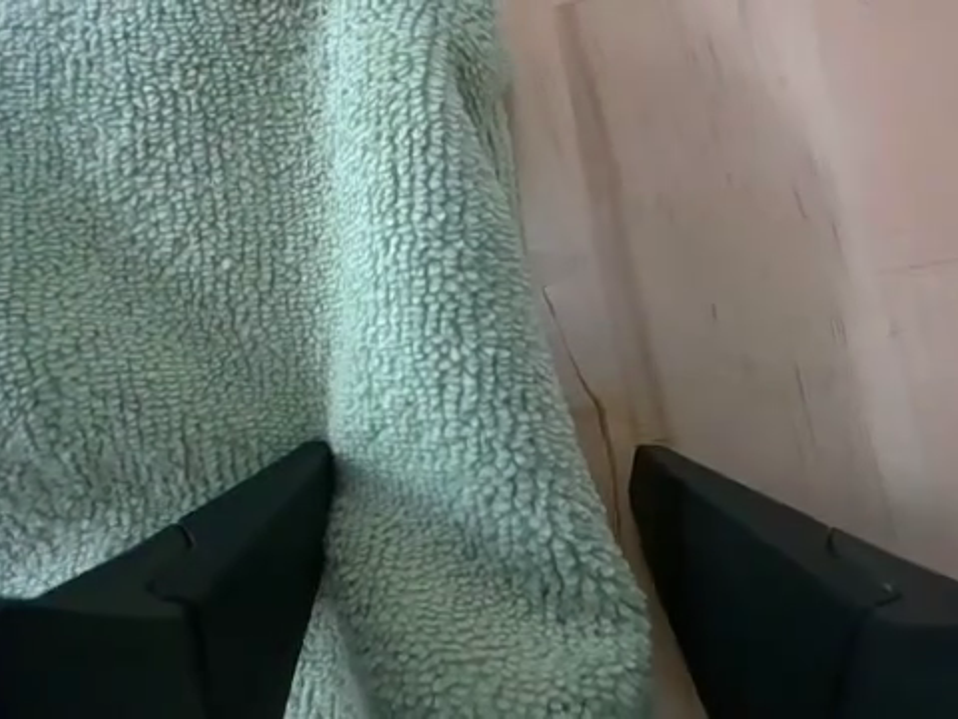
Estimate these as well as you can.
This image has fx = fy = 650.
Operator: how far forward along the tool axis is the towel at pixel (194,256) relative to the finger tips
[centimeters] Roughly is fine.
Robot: about 1 cm
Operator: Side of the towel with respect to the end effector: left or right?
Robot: left
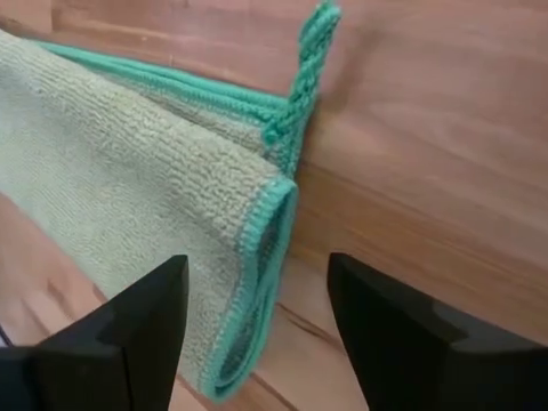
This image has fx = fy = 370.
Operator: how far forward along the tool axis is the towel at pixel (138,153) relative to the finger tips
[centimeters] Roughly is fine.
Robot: about 4 cm
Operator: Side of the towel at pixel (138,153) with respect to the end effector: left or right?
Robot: left
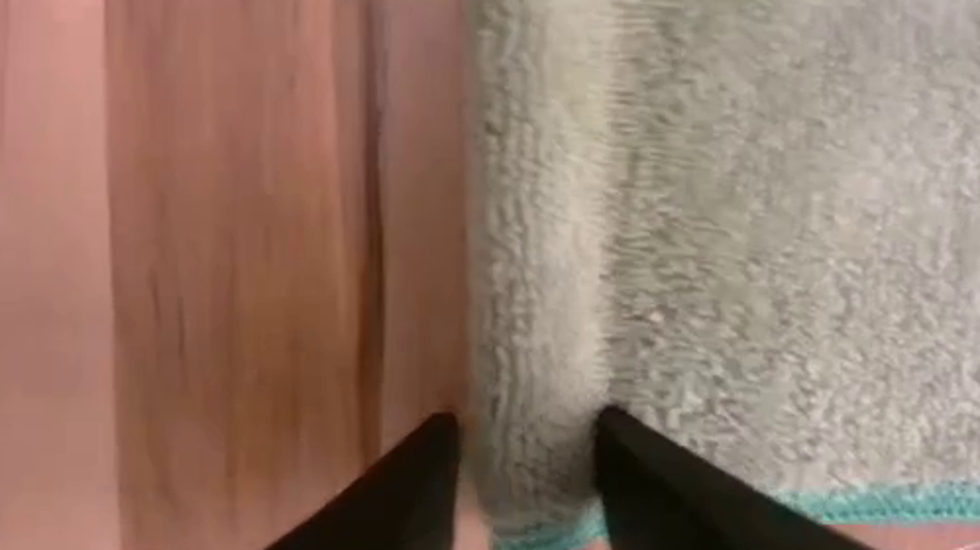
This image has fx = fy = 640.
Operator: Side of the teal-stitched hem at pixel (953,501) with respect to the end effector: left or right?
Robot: right
